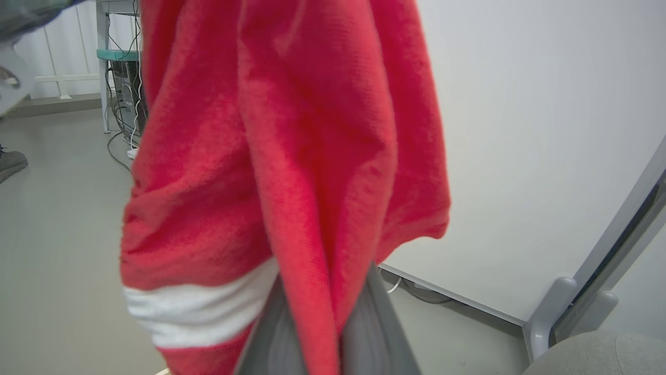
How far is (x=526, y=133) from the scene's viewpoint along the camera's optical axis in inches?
19.20

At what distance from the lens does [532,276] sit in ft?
1.89

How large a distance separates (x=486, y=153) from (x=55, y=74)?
2.83 m

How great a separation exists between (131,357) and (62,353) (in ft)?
0.48

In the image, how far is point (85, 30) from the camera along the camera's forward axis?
5.908 ft

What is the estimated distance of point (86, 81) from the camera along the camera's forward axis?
2017 millimetres

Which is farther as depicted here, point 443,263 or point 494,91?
point 443,263

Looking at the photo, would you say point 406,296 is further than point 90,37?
No

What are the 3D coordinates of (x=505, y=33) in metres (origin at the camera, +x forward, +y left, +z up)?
(0.448, -0.317, 0.278)

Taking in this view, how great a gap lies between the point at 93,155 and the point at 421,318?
173.1 centimetres

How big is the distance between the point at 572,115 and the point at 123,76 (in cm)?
195.9

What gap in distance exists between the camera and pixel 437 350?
24.35 inches

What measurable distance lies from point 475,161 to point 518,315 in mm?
419

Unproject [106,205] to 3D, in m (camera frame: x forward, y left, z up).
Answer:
(0.960, 0.871, -0.076)

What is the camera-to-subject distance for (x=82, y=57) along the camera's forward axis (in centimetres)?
189.7

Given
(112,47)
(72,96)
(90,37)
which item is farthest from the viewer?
(72,96)

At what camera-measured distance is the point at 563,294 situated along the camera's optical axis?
0.55 meters

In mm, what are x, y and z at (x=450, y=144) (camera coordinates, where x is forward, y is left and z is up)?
(558, -262, 93)

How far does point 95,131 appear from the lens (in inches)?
64.53

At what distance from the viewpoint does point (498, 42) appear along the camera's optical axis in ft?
1.50

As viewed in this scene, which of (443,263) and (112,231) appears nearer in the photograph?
(443,263)

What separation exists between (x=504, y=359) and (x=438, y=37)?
764 mm

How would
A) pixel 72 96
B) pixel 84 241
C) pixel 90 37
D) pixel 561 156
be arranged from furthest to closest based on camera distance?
pixel 72 96 > pixel 90 37 > pixel 84 241 > pixel 561 156
